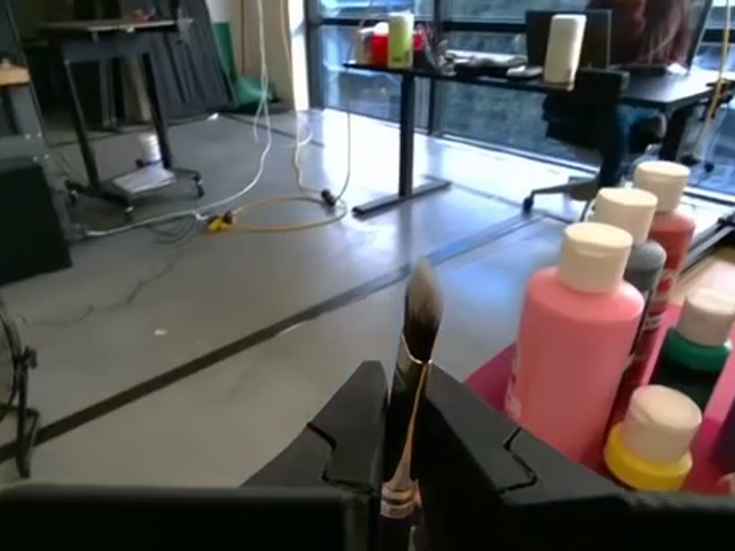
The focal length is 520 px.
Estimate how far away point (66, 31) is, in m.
2.432
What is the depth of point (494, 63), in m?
2.139
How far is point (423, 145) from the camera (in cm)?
406.7
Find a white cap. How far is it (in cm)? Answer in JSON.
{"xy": [595, 243], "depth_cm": 21.3}
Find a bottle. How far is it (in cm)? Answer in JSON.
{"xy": [583, 306], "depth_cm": 21.9}
